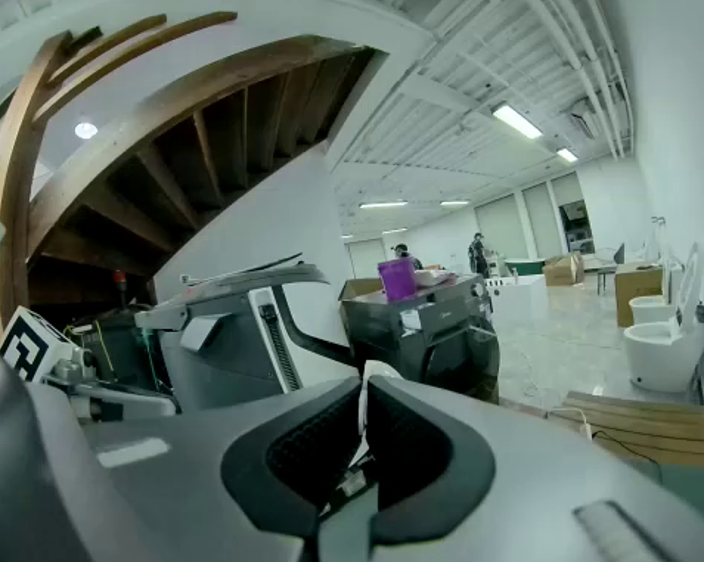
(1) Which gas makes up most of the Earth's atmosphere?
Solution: Nitrogen
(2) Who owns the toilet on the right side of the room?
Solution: The photo cannot show that.
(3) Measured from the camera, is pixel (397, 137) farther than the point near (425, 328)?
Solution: yes
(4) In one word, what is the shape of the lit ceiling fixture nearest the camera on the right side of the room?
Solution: Rectangular
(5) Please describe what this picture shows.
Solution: A gripper-mounted camera views a bright indoor workspace with a wooden staircase, machinery, white toilets, boxes and people in the background.
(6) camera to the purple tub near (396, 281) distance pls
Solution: approx. 92.3 cm
